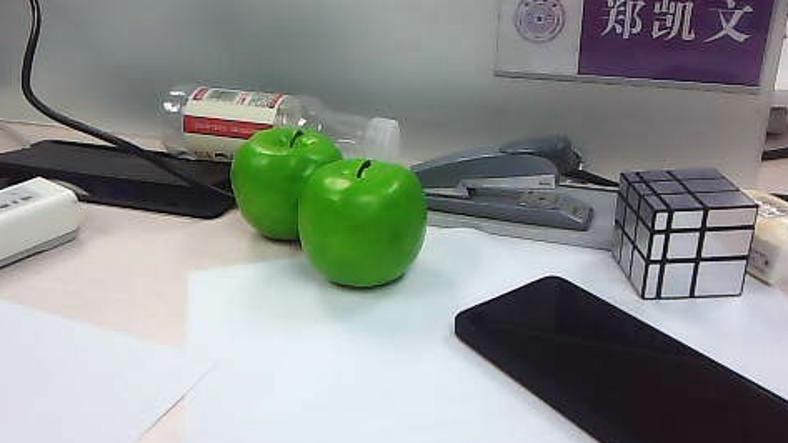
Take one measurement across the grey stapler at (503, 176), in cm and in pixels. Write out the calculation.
Real span ≈ 5.3 cm
Opposite edges: (503, 145), (503, 220)
Span in the image = 220 − 145 = 75 px
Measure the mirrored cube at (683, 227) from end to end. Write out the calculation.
Real span ≈ 7.7 cm
Opposite edges: (683, 170), (683, 297)
Span in the image = 297 − 170 = 127 px
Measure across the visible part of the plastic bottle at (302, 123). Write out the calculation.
Real span ≈ 20.3 cm
Opposite edges: (163, 122), (397, 124)
Span in the image = √((397 − 163)² + (124 − 122)²) = 234 px
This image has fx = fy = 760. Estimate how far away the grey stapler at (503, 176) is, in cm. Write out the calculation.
Depth = focal length × real span ÷ span in the image = 760 × 5.3 ÷ 75 = 53.7 cm
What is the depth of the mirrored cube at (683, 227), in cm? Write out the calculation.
Depth = focal length × real span ÷ span in the image = 760 × 7.7 ÷ 127 = 46.1 cm
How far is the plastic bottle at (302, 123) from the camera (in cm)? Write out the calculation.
Depth = focal length × real span ÷ span in the image = 760 × 20.3 ÷ 234 = 65.9 cm
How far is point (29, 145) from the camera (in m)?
0.734
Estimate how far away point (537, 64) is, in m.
0.570
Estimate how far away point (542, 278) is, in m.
0.445
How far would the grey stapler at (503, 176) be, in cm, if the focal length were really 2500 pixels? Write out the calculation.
Depth = focal length × real span ÷ span in the image = 2500 × 5.3 ÷ 75 = 176.7 cm
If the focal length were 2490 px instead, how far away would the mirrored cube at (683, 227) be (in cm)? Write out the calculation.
Depth = focal length × real span ÷ span in the image = 2490 × 7.7 ÷ 127 = 151.0 cm
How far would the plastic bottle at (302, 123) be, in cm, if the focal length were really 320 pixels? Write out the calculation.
Depth = focal length × real span ÷ span in the image = 320 × 20.3 ÷ 234 = 27.8 cm
